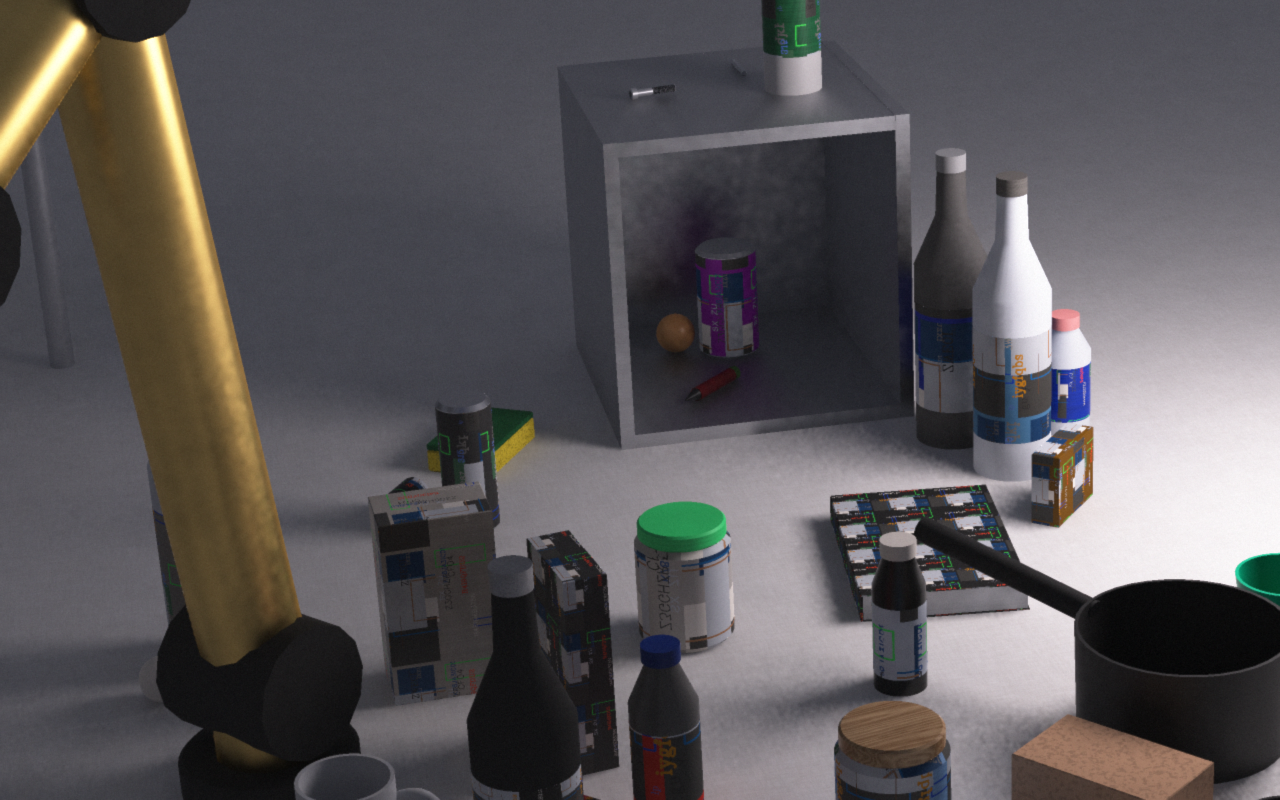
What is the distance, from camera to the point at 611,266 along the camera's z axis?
261.4 centimetres

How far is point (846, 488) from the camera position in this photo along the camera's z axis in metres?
2.567

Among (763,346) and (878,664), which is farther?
(763,346)

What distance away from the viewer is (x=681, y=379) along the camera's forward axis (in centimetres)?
282.4

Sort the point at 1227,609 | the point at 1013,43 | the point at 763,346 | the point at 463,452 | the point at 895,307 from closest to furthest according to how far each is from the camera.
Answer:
the point at 1227,609
the point at 463,452
the point at 895,307
the point at 763,346
the point at 1013,43

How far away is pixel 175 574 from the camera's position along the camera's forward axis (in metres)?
2.240

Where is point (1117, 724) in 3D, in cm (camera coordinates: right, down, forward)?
(36.9, 25.1, 201.7)

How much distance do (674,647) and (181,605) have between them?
0.529m

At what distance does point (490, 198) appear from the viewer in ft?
11.570

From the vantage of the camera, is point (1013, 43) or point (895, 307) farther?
point (1013, 43)

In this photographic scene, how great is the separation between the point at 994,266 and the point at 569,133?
54.9cm

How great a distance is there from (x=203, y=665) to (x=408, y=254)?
1370 mm

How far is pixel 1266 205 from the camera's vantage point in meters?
3.319

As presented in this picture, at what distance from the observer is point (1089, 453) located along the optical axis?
2.495 meters

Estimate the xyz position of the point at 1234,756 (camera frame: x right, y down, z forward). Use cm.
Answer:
(45.6, 27.3, 200.3)

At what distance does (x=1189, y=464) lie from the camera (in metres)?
2.576

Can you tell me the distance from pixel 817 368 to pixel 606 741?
85.0 centimetres

